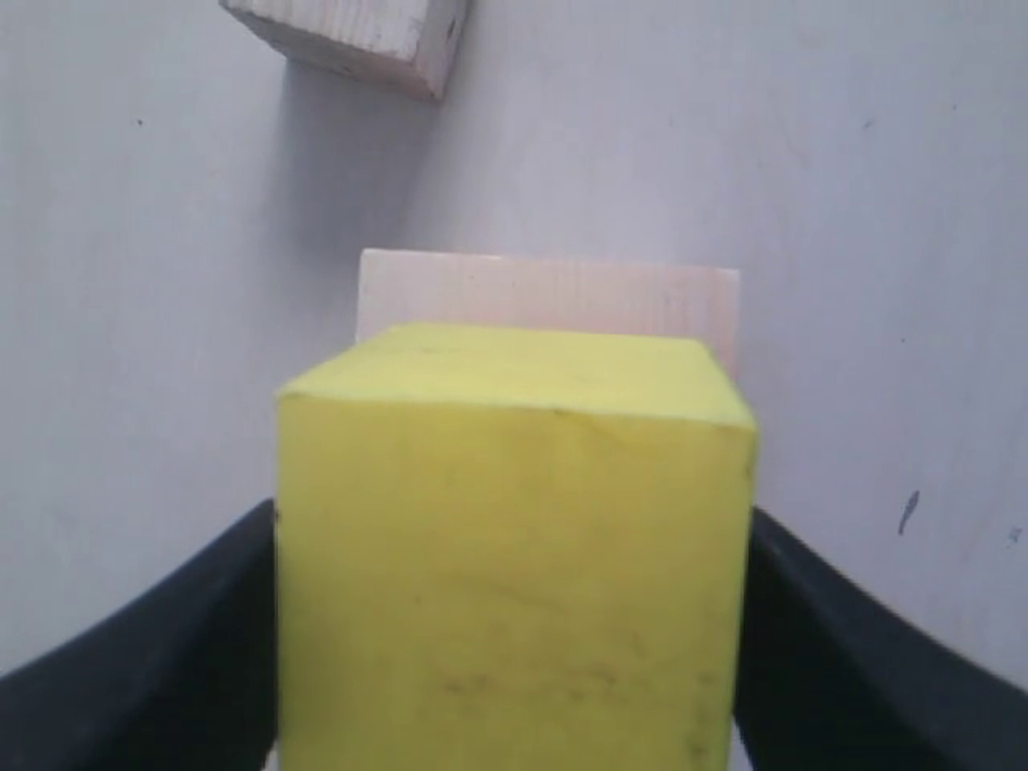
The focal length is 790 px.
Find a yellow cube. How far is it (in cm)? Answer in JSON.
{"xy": [516, 505], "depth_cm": 8.5}
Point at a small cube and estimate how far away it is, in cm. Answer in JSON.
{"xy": [397, 44], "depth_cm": 18.7}
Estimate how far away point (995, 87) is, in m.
0.229
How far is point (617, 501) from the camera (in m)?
0.084
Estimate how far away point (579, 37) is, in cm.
23.4
